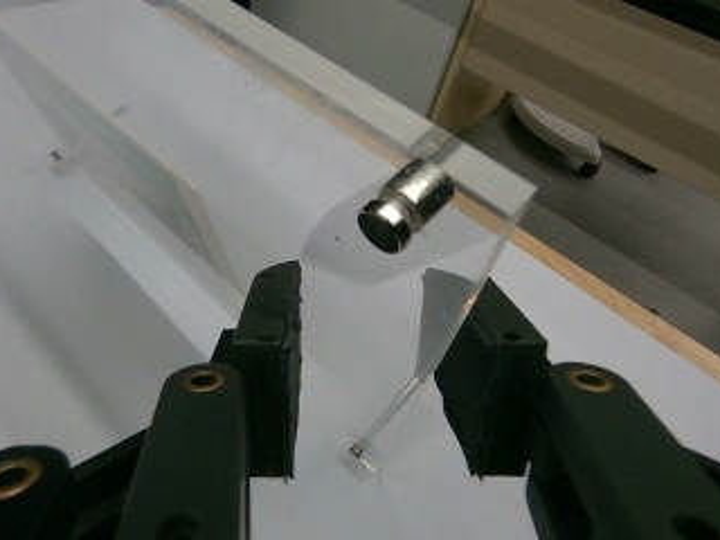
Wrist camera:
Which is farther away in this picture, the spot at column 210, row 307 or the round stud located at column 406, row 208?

The spot at column 210, row 307, by depth.

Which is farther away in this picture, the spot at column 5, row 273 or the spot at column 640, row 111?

The spot at column 640, row 111, by depth.

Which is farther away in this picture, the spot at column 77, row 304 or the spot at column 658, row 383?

The spot at column 658, row 383, by depth.

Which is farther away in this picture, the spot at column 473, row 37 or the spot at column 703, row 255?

The spot at column 703, row 255, by depth.

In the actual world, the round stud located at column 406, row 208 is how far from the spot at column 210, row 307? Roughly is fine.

Estimated: 0.25 metres.

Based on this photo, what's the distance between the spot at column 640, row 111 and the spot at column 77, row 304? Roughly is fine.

Roughly 1.30 metres in a straight line.

